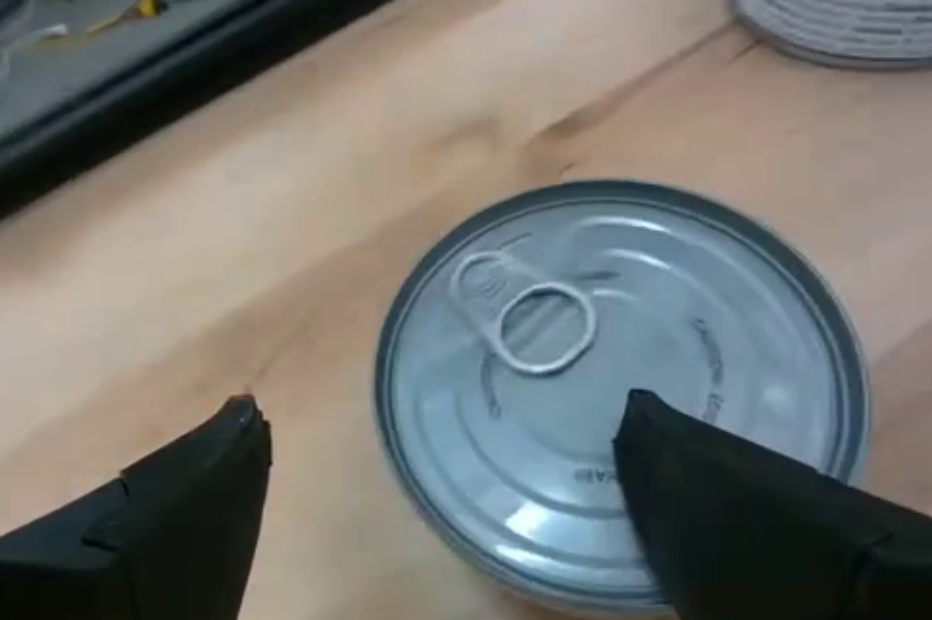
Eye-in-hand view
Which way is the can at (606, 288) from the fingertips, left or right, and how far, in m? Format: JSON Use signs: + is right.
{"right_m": 0.034}
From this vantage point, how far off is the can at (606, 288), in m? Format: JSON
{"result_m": 0.124}
